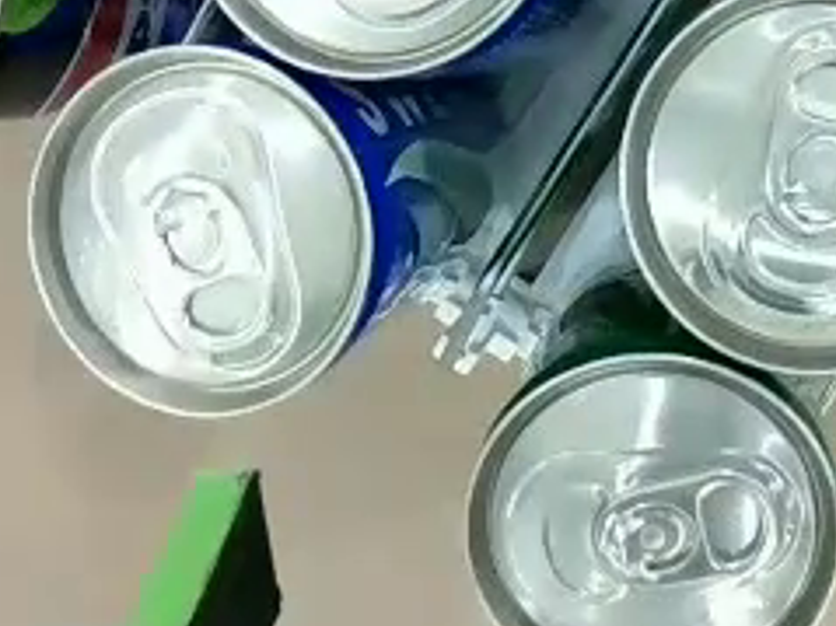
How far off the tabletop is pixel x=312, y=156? Its height is 144 mm.
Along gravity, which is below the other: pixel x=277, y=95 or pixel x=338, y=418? Pixel x=338, y=418 is lower.
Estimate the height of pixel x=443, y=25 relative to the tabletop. It's 142 mm up.
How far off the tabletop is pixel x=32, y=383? It's 0 mm up.
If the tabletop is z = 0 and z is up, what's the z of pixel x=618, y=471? Its height is 144 mm.
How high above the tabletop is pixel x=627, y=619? Its height is 142 mm.
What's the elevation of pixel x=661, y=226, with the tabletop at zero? Its height is 143 mm.
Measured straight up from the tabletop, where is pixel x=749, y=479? It's 143 mm up.
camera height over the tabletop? The camera is at 304 mm.
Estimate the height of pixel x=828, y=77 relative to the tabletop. Its height is 143 mm.
